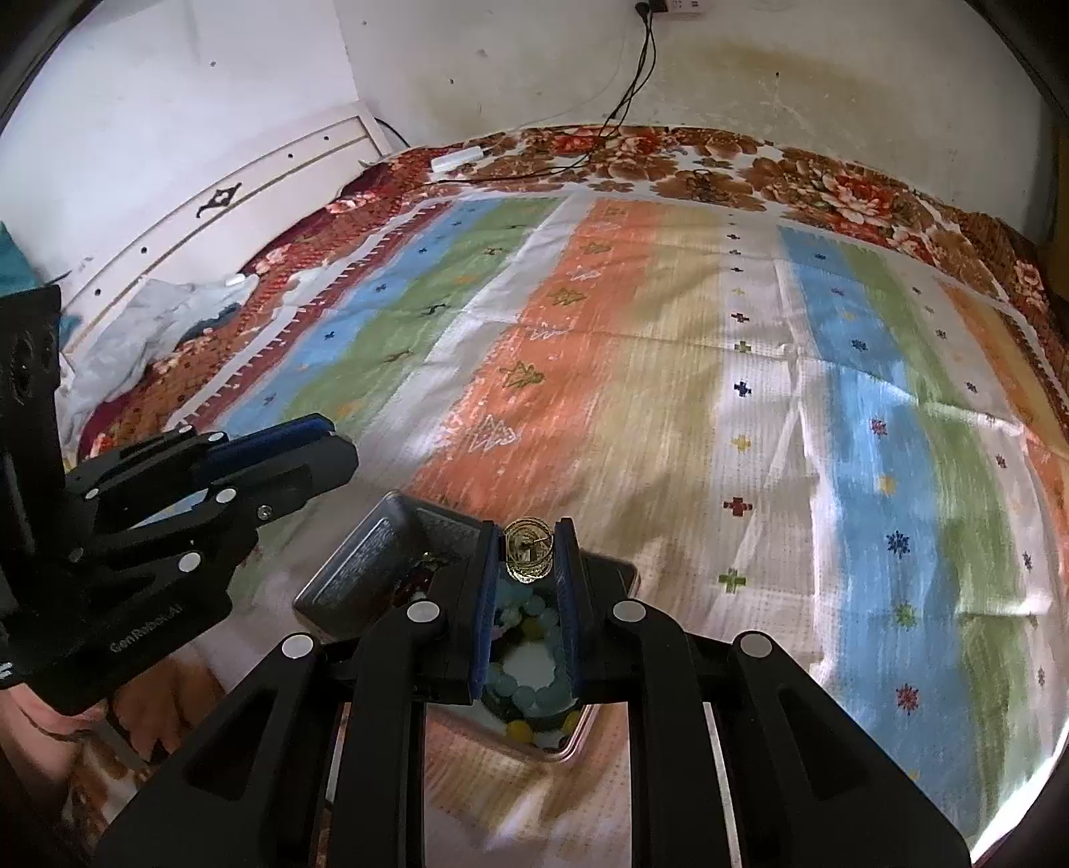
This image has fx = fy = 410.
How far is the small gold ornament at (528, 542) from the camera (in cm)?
12.4
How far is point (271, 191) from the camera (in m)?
0.774
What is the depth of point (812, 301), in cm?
38.7
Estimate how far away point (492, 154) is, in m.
0.891
